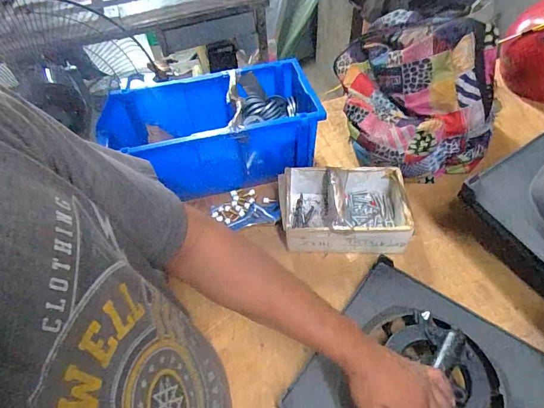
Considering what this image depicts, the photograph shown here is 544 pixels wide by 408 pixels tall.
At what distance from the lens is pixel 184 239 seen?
39.5cm

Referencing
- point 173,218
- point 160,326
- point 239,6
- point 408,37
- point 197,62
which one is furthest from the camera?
point 197,62

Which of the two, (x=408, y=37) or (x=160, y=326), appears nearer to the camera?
(x=160, y=326)

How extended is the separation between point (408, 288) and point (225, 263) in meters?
0.356

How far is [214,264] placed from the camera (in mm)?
402

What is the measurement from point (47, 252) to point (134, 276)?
0.283 ft

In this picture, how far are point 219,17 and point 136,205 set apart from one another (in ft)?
4.583

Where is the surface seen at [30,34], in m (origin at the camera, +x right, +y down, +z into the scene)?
(-0.985, -0.692, 1.510)

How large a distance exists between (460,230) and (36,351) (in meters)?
0.695

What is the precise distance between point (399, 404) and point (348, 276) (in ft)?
0.913

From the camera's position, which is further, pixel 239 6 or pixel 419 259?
pixel 239 6

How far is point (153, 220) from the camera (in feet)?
1.170

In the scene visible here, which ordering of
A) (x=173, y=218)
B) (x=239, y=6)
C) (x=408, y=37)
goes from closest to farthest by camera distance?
(x=173, y=218) < (x=408, y=37) < (x=239, y=6)

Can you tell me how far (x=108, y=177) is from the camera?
0.317 metres

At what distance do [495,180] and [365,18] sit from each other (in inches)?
45.41

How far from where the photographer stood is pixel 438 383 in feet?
1.426

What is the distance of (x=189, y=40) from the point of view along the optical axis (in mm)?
1571

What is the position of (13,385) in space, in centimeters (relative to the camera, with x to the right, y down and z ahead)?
(-13.7, 9.6, 19.6)

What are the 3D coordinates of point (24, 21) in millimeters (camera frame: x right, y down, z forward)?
(-987, -730, 1481)

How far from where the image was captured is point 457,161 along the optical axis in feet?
2.453

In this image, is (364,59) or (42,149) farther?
(364,59)

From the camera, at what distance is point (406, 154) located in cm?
70.0

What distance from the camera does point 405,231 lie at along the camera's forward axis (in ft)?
2.049
